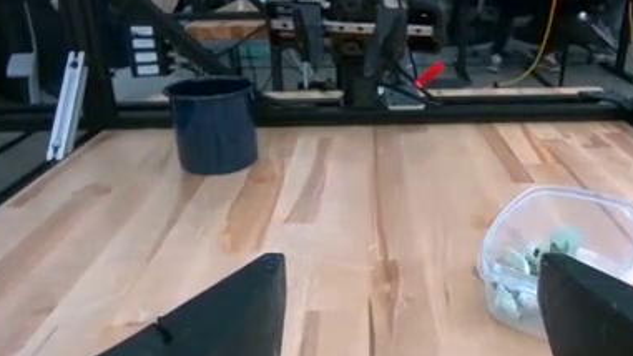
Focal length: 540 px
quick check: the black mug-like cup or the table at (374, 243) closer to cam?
table
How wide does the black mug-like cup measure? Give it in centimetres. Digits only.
8.5
